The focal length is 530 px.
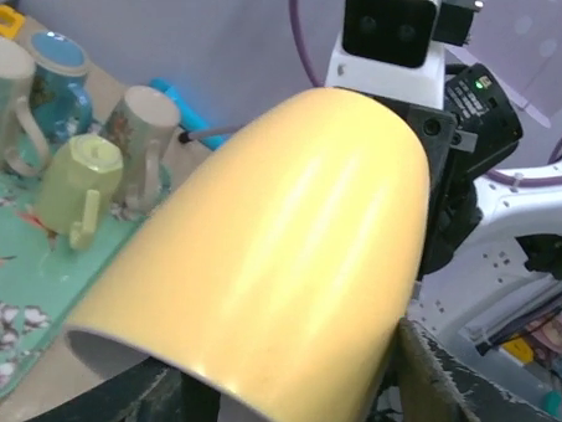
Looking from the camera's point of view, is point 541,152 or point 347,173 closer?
point 347,173

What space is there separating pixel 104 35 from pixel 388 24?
0.795 m

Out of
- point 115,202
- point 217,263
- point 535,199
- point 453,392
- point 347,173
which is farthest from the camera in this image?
point 115,202

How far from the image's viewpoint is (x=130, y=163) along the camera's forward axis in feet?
2.352

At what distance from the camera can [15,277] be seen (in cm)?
61.0

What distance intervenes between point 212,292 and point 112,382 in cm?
2.5

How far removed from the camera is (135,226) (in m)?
0.751

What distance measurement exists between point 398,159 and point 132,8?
84.9 centimetres

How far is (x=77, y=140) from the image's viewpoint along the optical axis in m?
0.638

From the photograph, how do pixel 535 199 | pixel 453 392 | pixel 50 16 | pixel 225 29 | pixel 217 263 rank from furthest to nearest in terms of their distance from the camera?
1. pixel 50 16
2. pixel 225 29
3. pixel 535 199
4. pixel 217 263
5. pixel 453 392

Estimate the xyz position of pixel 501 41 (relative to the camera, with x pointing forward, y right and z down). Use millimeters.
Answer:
(592, 252, -193)

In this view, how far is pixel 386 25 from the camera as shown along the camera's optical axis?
0.241 meters

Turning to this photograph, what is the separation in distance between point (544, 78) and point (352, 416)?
596mm

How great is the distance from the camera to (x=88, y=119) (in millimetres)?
728

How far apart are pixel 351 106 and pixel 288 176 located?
1.41 inches

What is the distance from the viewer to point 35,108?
727 mm

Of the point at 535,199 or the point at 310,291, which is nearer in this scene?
the point at 310,291

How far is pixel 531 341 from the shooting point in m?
1.117

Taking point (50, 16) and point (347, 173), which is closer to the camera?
point (347, 173)

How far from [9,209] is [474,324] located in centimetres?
82.1

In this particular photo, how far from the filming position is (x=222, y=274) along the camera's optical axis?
11.1 cm

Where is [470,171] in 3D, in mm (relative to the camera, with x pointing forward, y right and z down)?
(325, 119, -25)

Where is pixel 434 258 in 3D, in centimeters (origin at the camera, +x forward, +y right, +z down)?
(37.6, 11.2, 3.5)
